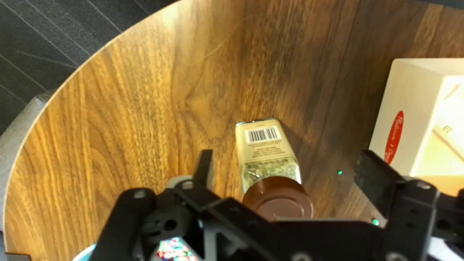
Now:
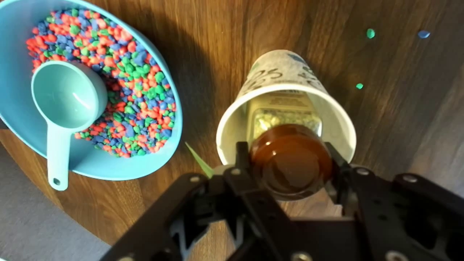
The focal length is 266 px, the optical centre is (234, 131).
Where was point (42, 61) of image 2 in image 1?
hidden
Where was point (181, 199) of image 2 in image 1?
on the gripper
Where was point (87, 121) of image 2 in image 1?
out of view
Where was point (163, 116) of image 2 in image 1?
out of view
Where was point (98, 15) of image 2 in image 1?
hidden
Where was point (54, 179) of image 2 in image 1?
out of view
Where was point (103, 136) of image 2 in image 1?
out of view
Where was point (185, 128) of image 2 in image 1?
out of view
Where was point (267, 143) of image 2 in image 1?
moved
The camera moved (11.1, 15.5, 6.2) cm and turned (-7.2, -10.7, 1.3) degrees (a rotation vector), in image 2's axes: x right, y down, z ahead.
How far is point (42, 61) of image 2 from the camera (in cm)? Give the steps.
In image 1: hidden, so can't triangulate
Depth by eye ≈ 25.1 cm
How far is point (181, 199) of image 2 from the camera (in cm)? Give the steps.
In image 1: it moves with the camera, so can't triangulate
Depth by eye ≈ 10.3 cm
